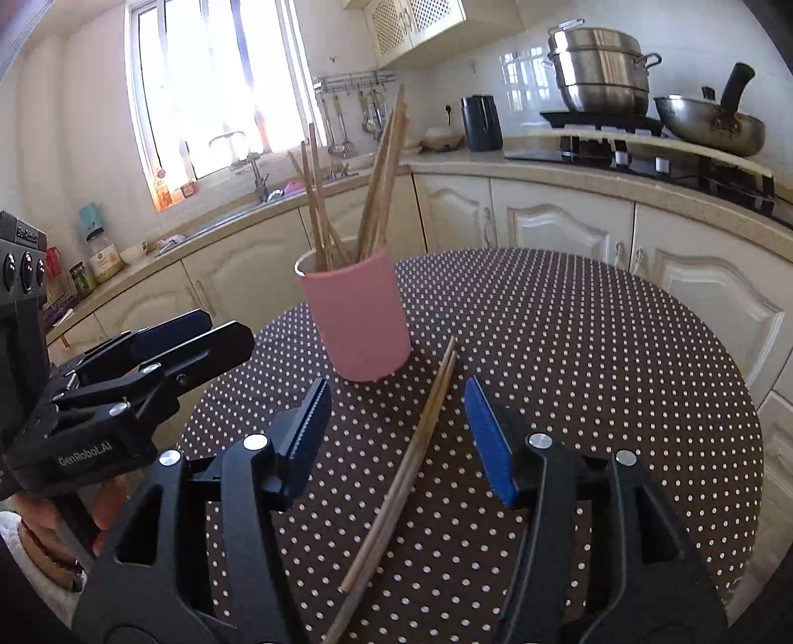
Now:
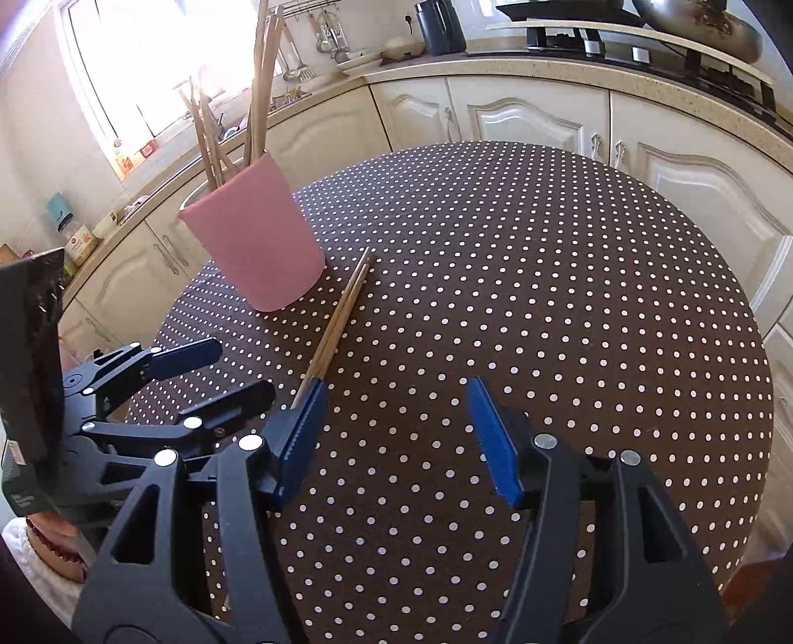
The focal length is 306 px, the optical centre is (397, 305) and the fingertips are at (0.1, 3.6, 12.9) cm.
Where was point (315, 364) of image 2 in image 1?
[421, 431]
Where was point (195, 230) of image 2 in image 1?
[308, 299]
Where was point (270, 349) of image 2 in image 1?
[367, 414]
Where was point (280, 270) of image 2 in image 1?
[373, 347]
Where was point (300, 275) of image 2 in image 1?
[392, 353]
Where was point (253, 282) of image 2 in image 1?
[349, 354]
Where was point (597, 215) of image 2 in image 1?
[621, 317]
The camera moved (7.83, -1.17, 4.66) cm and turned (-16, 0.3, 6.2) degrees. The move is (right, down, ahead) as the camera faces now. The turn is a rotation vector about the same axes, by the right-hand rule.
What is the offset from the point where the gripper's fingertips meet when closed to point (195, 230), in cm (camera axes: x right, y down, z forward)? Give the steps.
Match in image 1: (308, 299)
Lens distortion: too large to triangulate
Depth by eye ≈ 17.7 cm
Right of the camera ≈ -14.4 cm
Down from the camera ≈ -5.4 cm
Offset = (right, down, depth) - fingertips = (-14.4, -5.4, 17.7) - (0.1, 3.6, 12.9) = (-14.5, -9.0, 4.8) cm
Between the fingers? no
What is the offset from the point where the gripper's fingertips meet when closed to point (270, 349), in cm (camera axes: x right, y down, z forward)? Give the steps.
Match in image 1: (367, 414)
Lens distortion: too large to triangulate
Depth by eye ≈ 20.2 cm
Right of the camera ≈ -9.0 cm
Down from the camera ≈ 3.1 cm
Offset = (right, down, depth) - fingertips = (-9.0, 3.1, 20.2) - (0.1, 3.6, 12.9) = (-9.1, -0.5, 7.3) cm
Between the fingers? no
